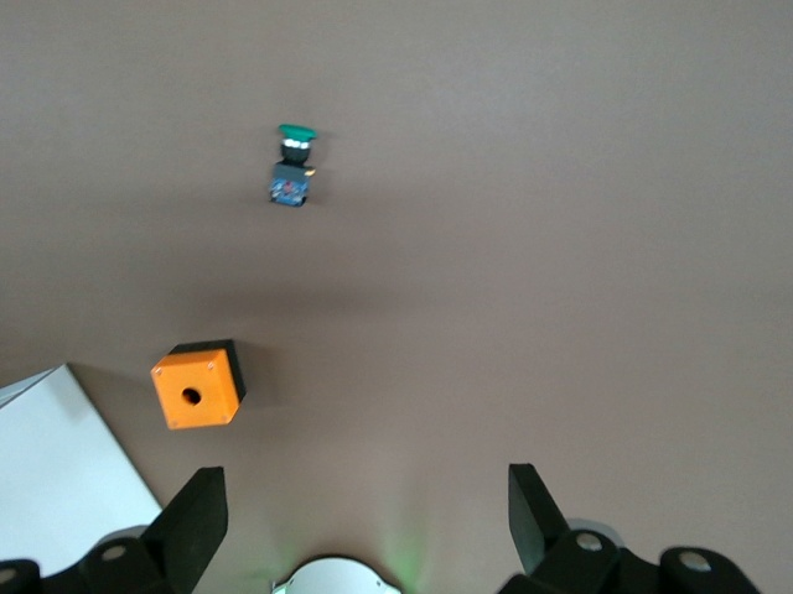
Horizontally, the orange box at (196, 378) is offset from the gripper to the left.
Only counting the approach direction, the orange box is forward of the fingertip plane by 35.3 cm.
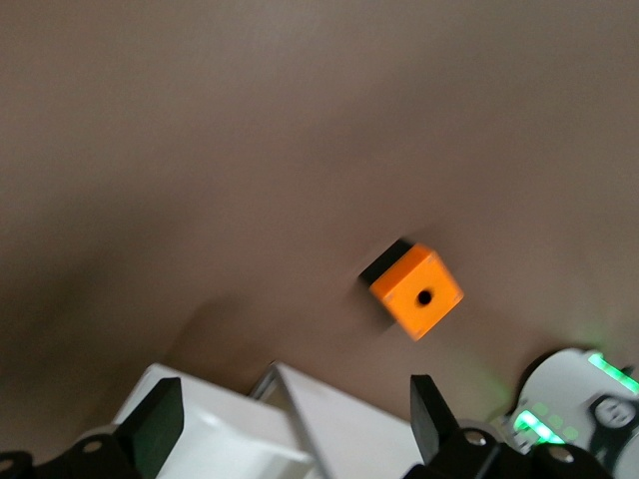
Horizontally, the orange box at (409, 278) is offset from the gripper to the right.
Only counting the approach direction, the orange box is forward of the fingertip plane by 24.2 cm.
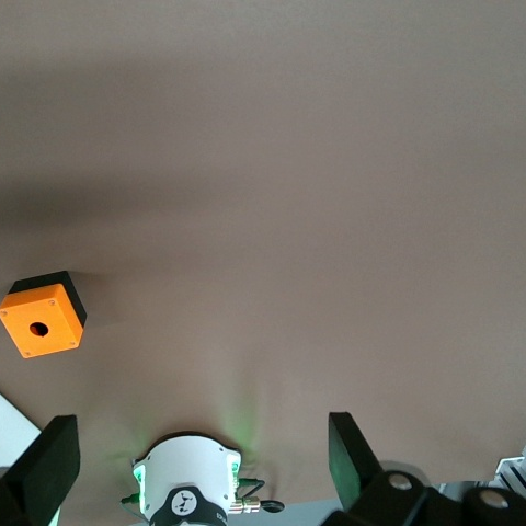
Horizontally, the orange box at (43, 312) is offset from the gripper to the left.
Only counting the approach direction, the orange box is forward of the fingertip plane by 33.2 cm.
